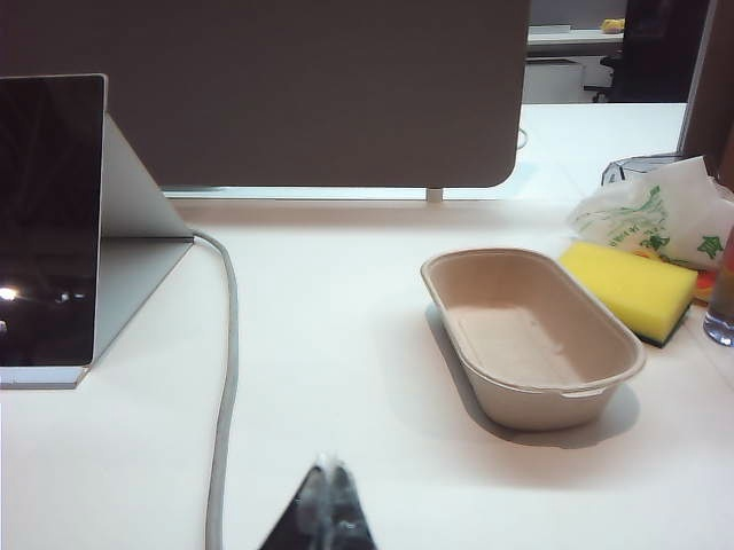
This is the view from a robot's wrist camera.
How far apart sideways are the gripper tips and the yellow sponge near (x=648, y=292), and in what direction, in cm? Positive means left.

-21.2

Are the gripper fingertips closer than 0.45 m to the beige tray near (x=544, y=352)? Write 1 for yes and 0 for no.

1

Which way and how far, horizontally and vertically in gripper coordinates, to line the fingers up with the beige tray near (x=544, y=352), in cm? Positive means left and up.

(-13.1, -17.1)

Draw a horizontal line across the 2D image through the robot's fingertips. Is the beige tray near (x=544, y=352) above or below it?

above

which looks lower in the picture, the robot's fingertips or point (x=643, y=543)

point (x=643, y=543)

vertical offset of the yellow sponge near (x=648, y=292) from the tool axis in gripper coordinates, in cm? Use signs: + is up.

-13.9

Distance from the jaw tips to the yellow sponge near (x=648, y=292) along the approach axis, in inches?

10.8

